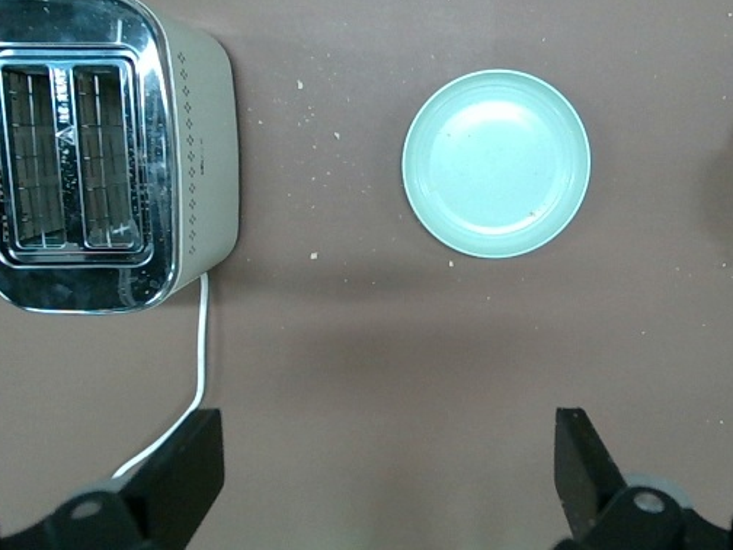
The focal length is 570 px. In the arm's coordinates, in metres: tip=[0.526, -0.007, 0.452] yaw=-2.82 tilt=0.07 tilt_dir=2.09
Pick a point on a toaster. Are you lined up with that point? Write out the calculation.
Toaster: pixel (99, 117)
Spot straight below the gripper: (411, 201)
Gap right in the picture ≈ -0.242 m
Gap up in the picture ≈ 0.093 m
Picture right, in the arm's axes = (cos(yaw), sin(yaw)) = (cos(-2.82), sin(-2.82)) = (-0.949, -0.316)
Picture up, in the arm's axes = (-sin(yaw), cos(yaw)) = (0.316, -0.949)
Move = gap right * picture right + gap up * picture up = -0.242 * (-0.949, -0.316) + 0.093 * (0.316, -0.949) = (0.259, -0.012) m
Goal = tip + move = (0.526, -0.007) + (0.259, -0.012) = (0.785, -0.019) m
Length of the move = sqrt(0.259^2 + (-0.012)^2) = 0.259 m
Lined up (within 0.02 m)? 0.259 >= 0.02, so no
